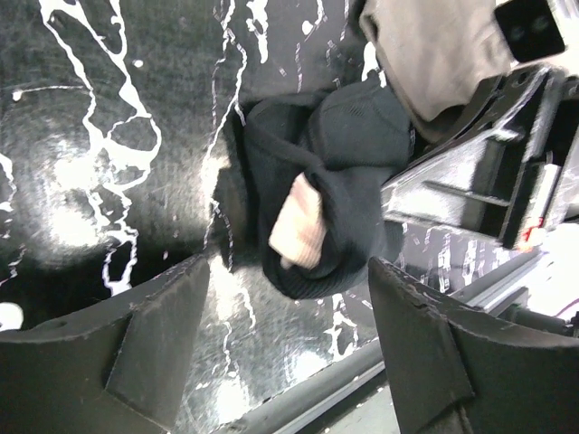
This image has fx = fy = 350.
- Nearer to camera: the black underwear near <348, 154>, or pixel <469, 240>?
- the black underwear near <348, 154>
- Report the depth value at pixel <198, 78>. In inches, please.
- 5.6 in
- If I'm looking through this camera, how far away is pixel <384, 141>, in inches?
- 8.0 in
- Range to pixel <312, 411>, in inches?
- 9.0 in
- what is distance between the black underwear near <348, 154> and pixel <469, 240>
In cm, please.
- 23.9 cm
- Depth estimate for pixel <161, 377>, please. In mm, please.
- 102 mm
